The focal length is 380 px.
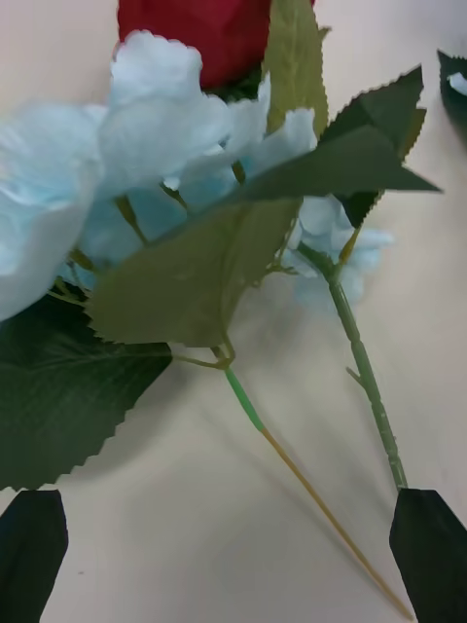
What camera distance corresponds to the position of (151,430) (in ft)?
0.592

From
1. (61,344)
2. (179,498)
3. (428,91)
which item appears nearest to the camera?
(61,344)

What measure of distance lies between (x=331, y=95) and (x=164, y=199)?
0.561ft

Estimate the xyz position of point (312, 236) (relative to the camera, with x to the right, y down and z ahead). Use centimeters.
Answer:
(3.6, -3.3, 16.7)

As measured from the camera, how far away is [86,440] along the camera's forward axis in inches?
5.56

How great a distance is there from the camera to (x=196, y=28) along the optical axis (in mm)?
142

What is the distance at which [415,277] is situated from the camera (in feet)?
0.764

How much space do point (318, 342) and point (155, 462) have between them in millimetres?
105

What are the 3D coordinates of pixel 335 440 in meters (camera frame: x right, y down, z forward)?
(0.056, 0.070, 0.206)

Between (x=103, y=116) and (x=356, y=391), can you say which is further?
(x=356, y=391)

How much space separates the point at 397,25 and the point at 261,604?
0.354 meters

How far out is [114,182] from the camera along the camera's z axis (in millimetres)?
100

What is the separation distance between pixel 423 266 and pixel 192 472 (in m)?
0.182

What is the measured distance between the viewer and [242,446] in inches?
7.55

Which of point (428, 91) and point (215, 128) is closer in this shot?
point (215, 128)

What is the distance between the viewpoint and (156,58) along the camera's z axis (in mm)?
122

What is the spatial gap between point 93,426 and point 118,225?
7.6 cm

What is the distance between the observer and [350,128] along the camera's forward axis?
0.399 feet

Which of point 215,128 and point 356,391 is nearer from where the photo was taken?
point 215,128

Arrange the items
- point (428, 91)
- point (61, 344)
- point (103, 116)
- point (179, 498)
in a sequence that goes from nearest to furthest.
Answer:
point (103, 116), point (61, 344), point (179, 498), point (428, 91)

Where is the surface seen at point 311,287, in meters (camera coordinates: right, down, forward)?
(0.044, -0.013, 0.210)

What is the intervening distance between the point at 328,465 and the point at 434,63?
0.271 metres

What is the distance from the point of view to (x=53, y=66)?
0.185 metres
